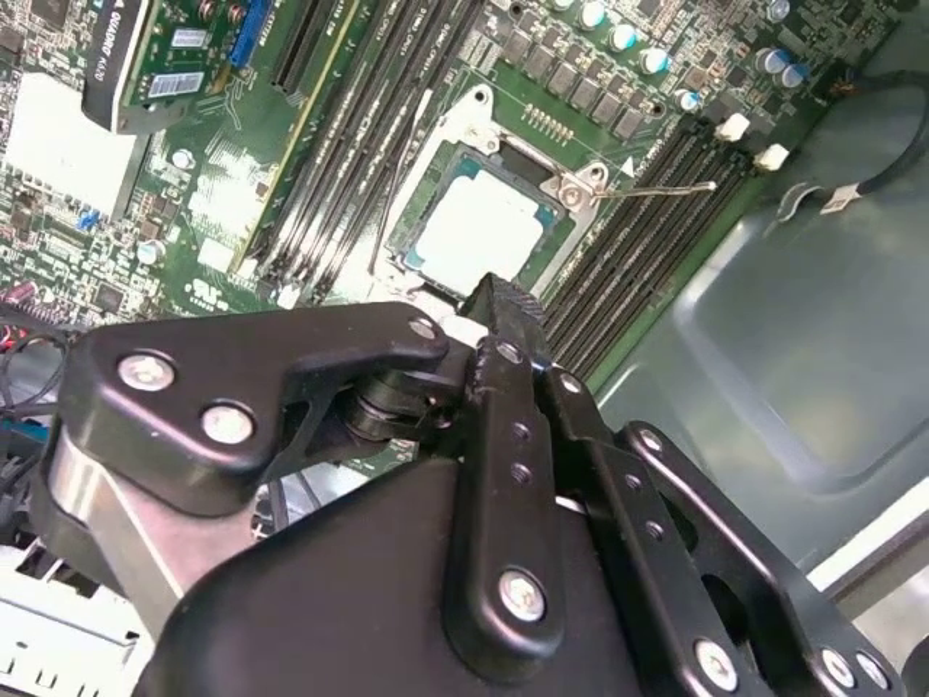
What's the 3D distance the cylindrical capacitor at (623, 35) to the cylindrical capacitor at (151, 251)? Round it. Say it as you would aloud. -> Twenty-one centimetres
